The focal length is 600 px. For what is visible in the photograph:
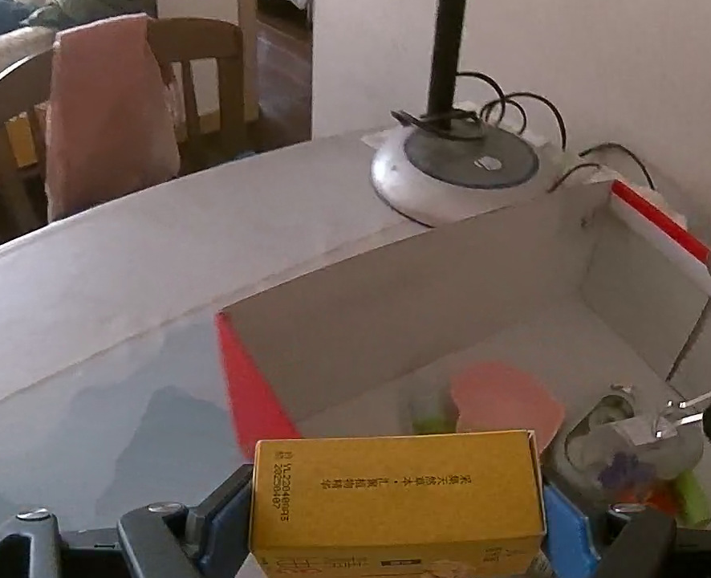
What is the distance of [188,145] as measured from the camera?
39.69 inches

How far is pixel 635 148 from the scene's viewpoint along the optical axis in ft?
1.993

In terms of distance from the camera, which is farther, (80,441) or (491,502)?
(80,441)

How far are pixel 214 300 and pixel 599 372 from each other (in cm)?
27.6

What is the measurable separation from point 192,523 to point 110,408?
28.1cm

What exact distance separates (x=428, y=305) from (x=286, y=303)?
0.098m

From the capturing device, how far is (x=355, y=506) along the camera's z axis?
13.1 cm

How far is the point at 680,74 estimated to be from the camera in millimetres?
525

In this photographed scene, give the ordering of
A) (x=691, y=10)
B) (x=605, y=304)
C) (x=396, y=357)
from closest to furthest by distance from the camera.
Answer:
(x=396, y=357) → (x=605, y=304) → (x=691, y=10)

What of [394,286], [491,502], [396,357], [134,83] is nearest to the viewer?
[491,502]

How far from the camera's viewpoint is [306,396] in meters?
0.339

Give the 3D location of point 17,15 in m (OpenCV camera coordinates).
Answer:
(-1.179, -0.960, 1.693)

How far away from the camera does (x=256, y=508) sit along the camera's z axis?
131 millimetres

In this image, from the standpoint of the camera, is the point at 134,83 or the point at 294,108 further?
the point at 294,108

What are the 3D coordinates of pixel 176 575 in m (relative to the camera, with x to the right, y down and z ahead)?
(-0.026, 0.040, 0.077)

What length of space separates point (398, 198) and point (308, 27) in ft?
9.707

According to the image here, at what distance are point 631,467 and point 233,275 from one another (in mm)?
309

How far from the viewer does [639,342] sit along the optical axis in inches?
15.40

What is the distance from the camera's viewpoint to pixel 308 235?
1.615ft

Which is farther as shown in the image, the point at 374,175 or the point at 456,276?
the point at 374,175

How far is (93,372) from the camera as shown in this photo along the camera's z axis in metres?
0.378

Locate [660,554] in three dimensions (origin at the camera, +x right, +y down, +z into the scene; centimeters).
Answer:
(4.7, 4.1, 7.8)

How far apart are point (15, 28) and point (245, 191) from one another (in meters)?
1.744
